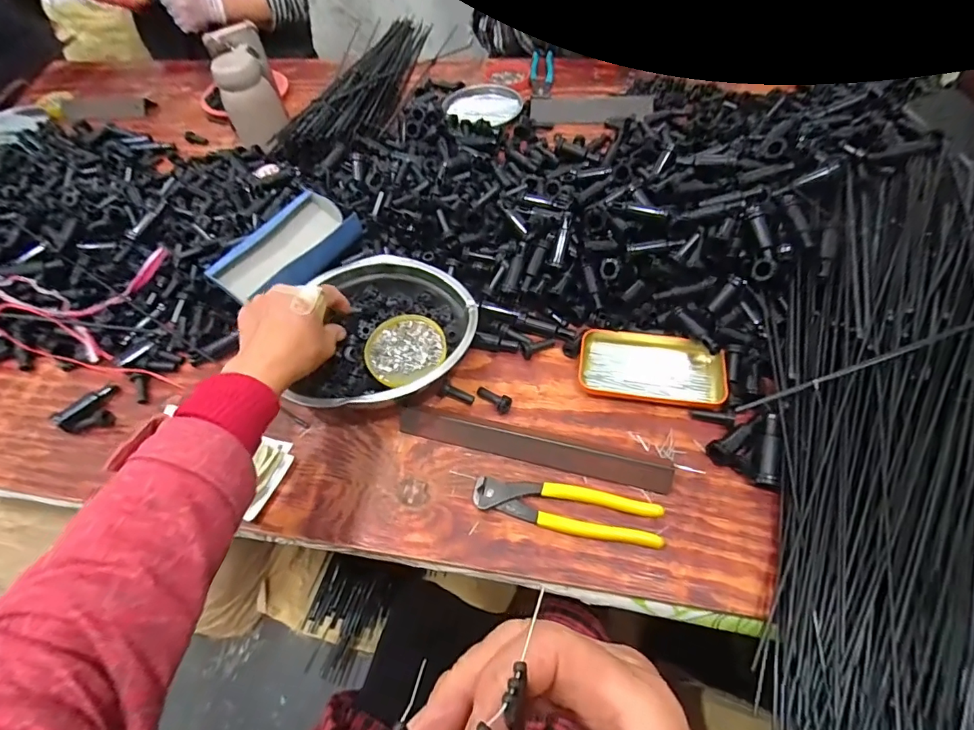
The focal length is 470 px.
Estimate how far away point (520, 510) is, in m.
0.415
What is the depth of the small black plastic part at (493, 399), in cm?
49.2
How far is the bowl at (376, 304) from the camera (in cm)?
51.0
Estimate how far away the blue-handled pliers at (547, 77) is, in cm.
86.7
